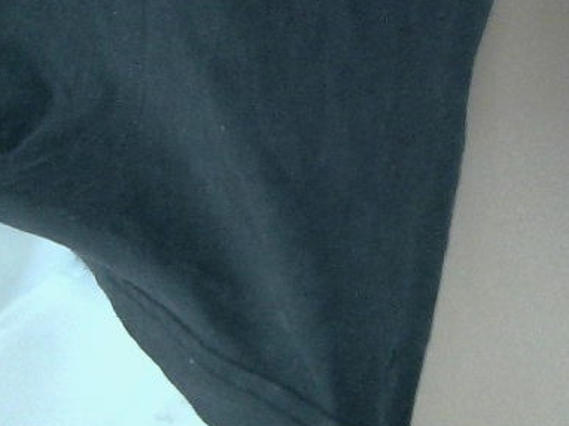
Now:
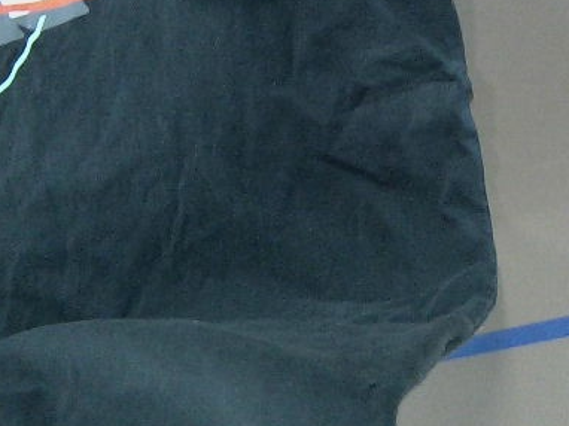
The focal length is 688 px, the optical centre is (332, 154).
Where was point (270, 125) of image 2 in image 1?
out of view
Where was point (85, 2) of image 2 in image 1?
out of view
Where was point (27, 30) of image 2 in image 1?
out of view
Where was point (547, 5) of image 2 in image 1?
out of view
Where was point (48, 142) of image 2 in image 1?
out of view
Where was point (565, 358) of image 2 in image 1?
out of view
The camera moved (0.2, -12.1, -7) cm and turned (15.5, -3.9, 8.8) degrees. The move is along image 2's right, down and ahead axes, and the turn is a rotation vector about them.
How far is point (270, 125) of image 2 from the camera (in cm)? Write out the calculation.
In image 1: out of view, so can't triangulate
Depth ≈ 38.6 cm
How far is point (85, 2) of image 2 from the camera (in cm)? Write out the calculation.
In image 1: out of view, so can't triangulate
Depth ≈ 41.9 cm
